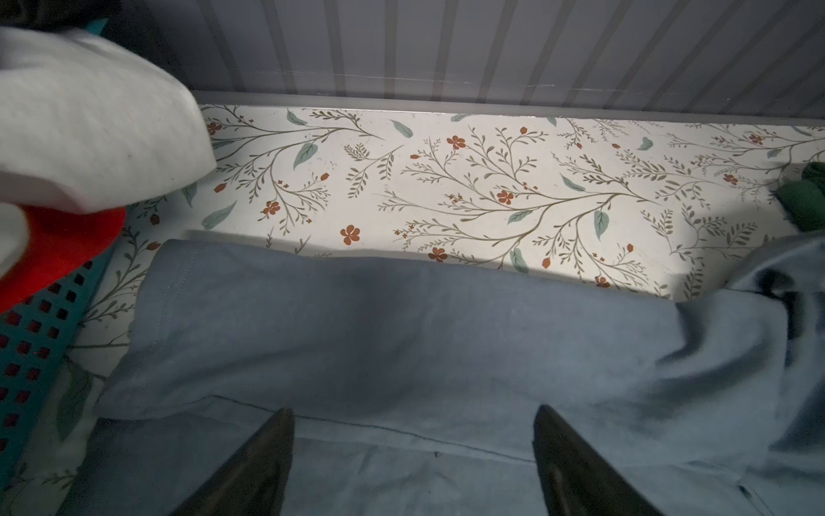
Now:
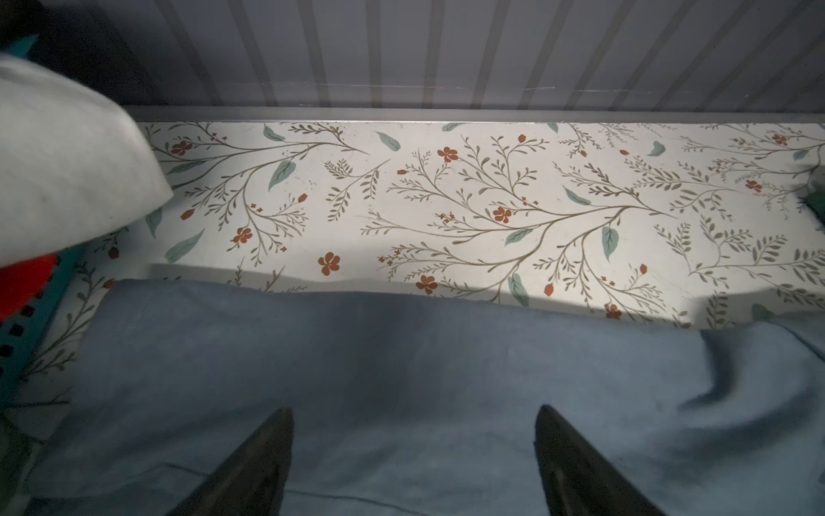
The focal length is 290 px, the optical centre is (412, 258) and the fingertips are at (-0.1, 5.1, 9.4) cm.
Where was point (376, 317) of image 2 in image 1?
[395, 278]
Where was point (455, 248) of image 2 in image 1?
[463, 225]
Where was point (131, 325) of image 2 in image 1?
[181, 277]
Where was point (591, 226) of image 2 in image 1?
[584, 209]
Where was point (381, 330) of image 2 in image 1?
[399, 290]
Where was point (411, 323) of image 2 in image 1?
[425, 284]
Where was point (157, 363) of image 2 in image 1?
[206, 309]
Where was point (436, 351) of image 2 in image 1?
[448, 309]
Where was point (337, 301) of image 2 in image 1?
[361, 264]
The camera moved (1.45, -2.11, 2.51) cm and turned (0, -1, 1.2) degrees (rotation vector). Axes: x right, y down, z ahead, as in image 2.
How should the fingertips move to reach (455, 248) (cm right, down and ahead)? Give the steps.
In image 1: (463, 225)
Lens distortion: small, but non-square pixels can throw off triangulation
Estimated depth: about 22.9 cm
Right of the camera = (x - centre x) * depth / focal length = (455 - 412) * 22.9 / 290 = 3.4 cm
Down from the camera = (y - centre y) * depth / focal length = (248 - 258) * 22.9 / 290 = -0.8 cm
From the fingertips = (right, down, depth) - fingertips = (3.4, -0.8, 22.9) - (-0.1, 5.1, 9.4) = (3.5, -5.9, 13.5) cm
Is that point where the fingertips would close? no
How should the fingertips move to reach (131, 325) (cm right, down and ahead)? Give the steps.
In image 1: (181, 277)
Lens distortion: small
With the camera's turn undone = (181, 277) rotated by (0, 1, -1.2) degrees = (190, 281)
Shift in x = 190 - 131 = 59 px
Pixels from centre = 190 - 412 = -222 px
Depth = (focal length * move right - pixels from centre * move ahead) / shift = (290 * 1.45 - (-222) * 2.51) / 59 = (420.5 - (-557.22)) / 59 = 977.72 / 59 = 16.6 cm
Right of the camera: about -16.2 cm
Down from the camera: about 3.6 cm
From the fingertips = (right, down, depth) - fingertips = (-16.2, 3.6, 16.6) - (-0.1, 5.1, 9.4) = (-16.1, -1.5, 7.2) cm
Is that point where the fingertips would close? no
